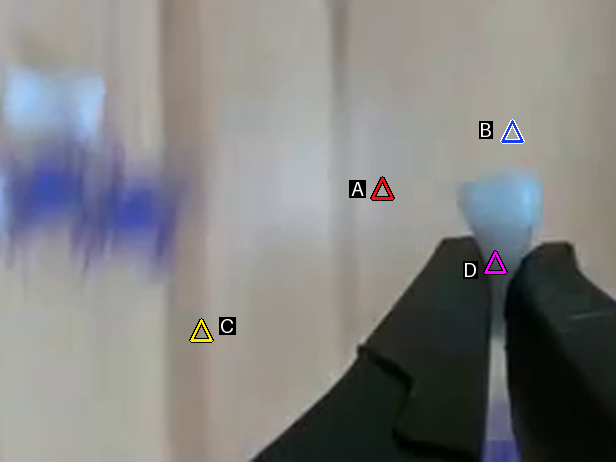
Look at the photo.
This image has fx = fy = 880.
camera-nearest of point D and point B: Point D
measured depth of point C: 223 mm
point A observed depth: 214 mm
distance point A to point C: 56 mm
